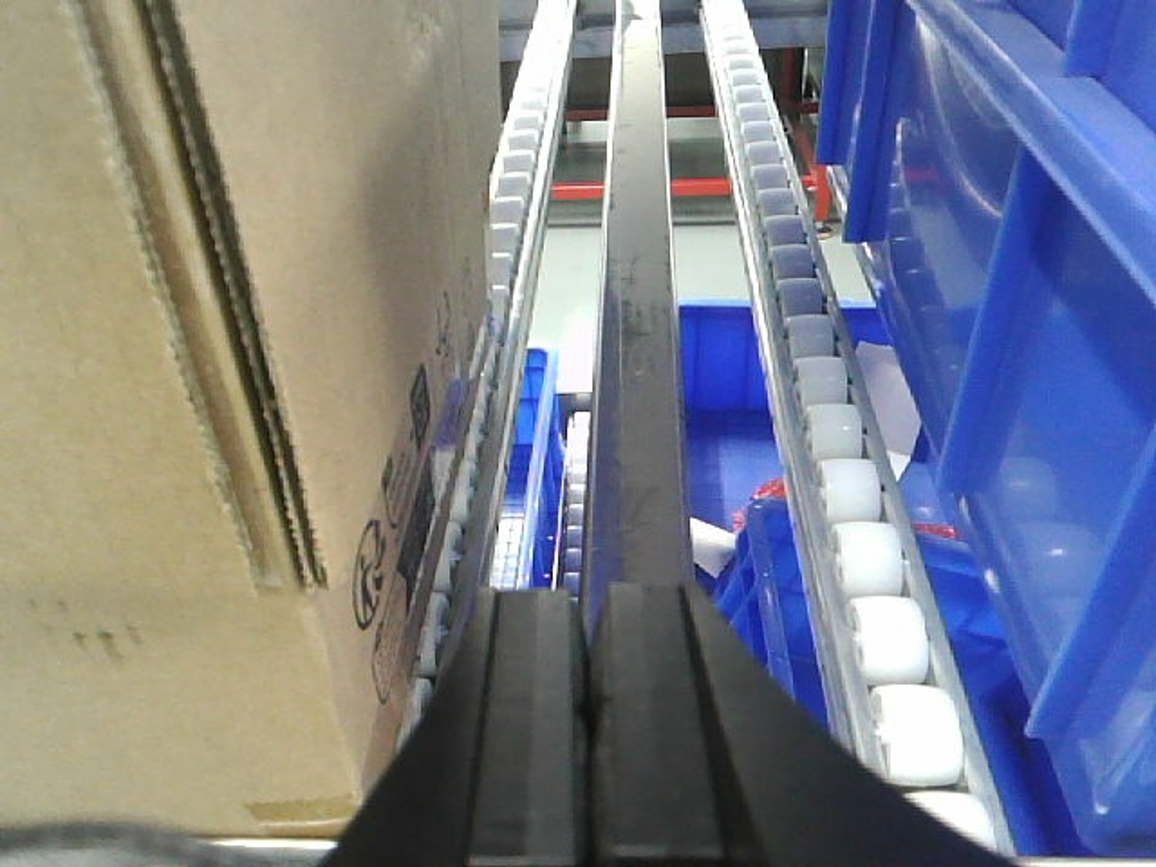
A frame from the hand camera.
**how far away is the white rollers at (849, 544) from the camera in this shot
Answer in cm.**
I'd estimate 34.5 cm.

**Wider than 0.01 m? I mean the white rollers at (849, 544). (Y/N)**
Y

